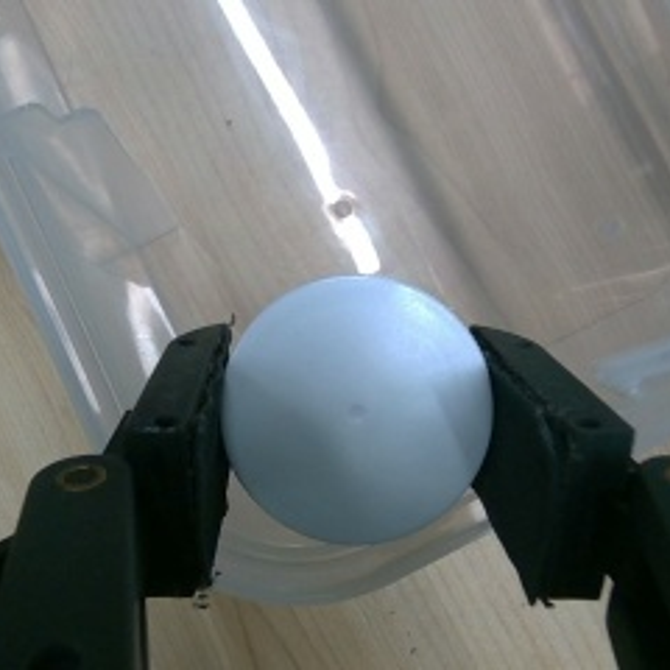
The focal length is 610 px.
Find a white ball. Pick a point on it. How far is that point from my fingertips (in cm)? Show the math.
Where the fingertips would meet: pixel (342, 370), depth ≈ 11.2 cm
White ball: pixel (355, 397), depth ≈ 8.5 cm
Forward = object depth - fingertip depth = 8.5 - 11.2 = -2.7 cm
Right of the fingertips ≈ 0.0 cm
Down from the fingertips ≈ 0.2 cm
Distance = sqrt(forward^2 + right^2 + down^2) = sqrt((-2.7)^2 + 0.0^2 + 0.2^2) = 2.7 cm
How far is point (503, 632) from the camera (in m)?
0.200
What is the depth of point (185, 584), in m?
0.076
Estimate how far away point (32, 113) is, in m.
0.208
